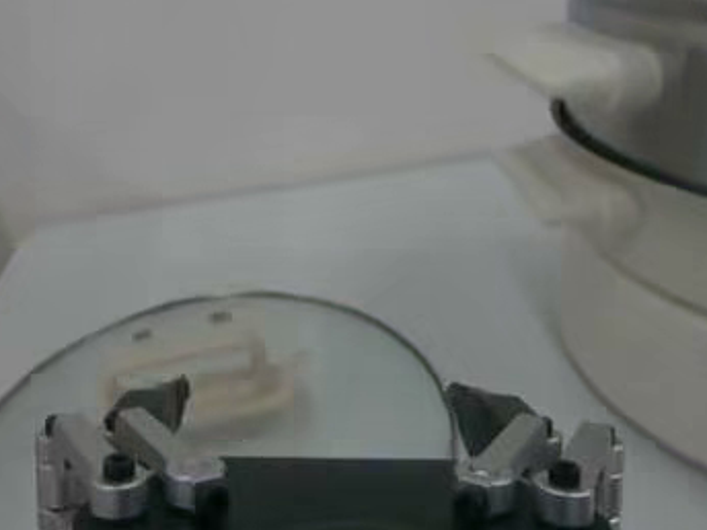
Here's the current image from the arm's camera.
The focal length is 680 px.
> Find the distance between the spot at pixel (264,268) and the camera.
21.0 in
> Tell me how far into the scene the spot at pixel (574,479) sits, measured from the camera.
6.2 in
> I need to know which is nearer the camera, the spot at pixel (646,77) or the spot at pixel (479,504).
the spot at pixel (479,504)
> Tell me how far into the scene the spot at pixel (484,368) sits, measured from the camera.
16.4 in
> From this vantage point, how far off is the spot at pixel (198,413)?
14.0 in
